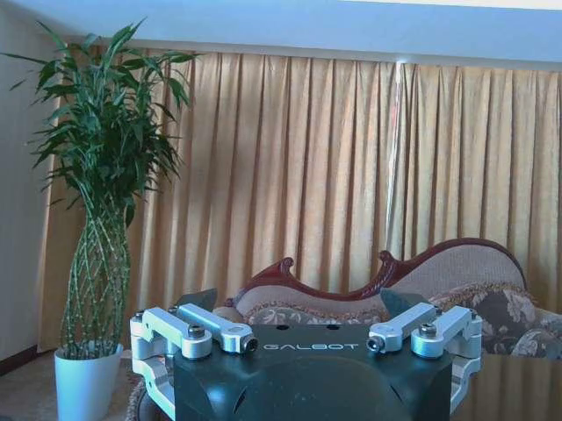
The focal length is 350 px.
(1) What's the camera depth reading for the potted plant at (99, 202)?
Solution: Approximately 1.84m.
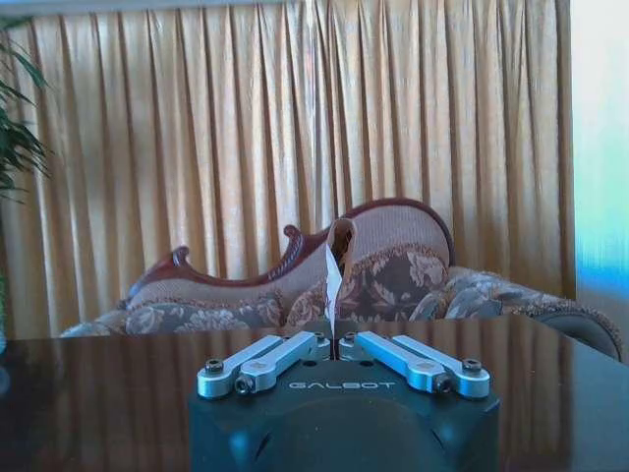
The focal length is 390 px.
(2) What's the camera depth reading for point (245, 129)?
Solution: Approximately 2.42m.
